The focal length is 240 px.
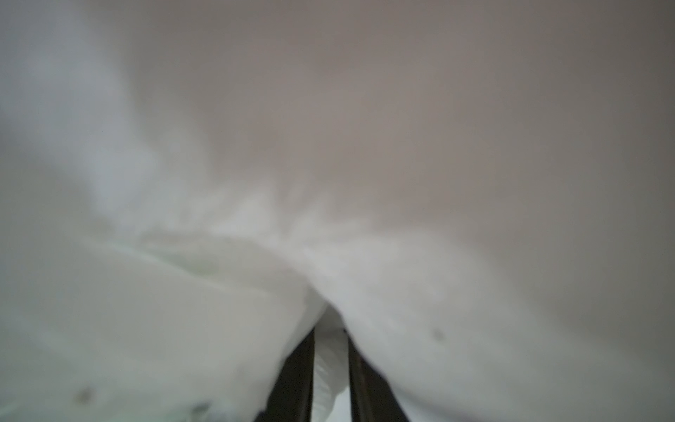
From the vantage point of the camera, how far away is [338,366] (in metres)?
0.101

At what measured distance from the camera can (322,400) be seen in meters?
0.108

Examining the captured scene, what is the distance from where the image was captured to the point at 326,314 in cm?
10.0

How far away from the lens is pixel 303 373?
6.7 centimetres

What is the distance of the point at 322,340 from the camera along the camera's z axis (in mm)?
101

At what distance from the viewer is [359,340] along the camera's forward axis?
0.271ft
